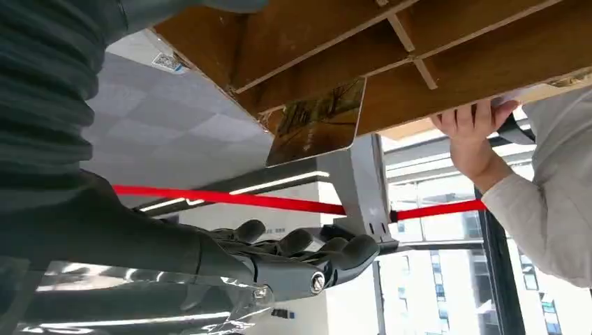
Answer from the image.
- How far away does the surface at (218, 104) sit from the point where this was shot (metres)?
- 2.139 metres
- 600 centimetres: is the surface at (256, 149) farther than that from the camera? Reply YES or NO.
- NO
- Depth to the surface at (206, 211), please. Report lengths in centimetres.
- 457.1 centimetres
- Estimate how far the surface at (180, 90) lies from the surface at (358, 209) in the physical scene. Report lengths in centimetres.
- 137.5 centimetres
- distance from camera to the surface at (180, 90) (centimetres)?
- 192.6 centimetres
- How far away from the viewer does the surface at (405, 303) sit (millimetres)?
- 3629 millimetres
